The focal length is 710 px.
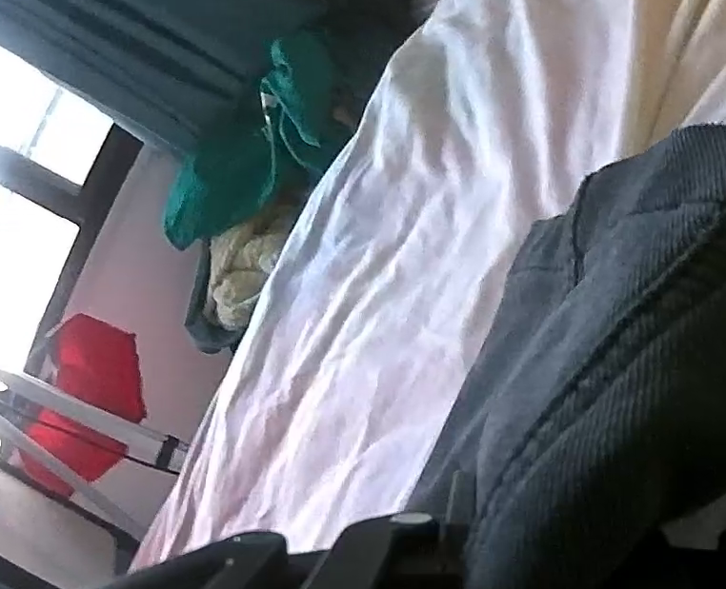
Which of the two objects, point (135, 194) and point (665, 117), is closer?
point (665, 117)

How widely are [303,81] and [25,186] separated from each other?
3.204ft

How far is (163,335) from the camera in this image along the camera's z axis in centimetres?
189.1

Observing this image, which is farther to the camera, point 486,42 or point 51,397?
point 51,397

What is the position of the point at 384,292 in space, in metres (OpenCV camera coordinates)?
(0.015, -0.002, 0.517)

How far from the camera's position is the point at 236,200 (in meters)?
1.586

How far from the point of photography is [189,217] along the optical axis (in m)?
1.608

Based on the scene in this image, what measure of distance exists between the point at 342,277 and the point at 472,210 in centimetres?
16.0

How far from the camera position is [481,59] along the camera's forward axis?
551 mm

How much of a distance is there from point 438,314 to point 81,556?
1.159 m

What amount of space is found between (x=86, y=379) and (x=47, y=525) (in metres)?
0.321

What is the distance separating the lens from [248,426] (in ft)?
2.036

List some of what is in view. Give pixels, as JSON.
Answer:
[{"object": "dark trousers", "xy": [681, 337]}]

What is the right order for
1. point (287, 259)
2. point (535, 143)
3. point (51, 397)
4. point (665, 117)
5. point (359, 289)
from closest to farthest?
1. point (665, 117)
2. point (535, 143)
3. point (359, 289)
4. point (287, 259)
5. point (51, 397)

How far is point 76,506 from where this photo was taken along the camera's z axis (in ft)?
4.691

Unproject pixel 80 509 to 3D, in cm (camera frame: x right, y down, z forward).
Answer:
(-63.8, 45.6, 143.2)

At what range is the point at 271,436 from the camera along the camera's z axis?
0.585 meters

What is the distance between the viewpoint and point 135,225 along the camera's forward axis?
1.848m
